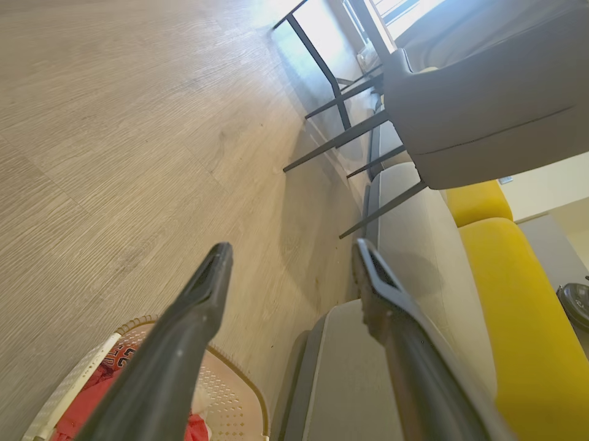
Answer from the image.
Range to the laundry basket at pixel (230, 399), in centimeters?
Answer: 51.5
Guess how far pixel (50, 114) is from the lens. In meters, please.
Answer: 0.549
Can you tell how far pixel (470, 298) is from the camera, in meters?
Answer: 1.187
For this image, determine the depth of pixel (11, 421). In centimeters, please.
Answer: 36.2
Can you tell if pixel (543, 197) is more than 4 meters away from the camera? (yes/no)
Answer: no
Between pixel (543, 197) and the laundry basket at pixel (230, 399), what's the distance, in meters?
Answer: 2.729
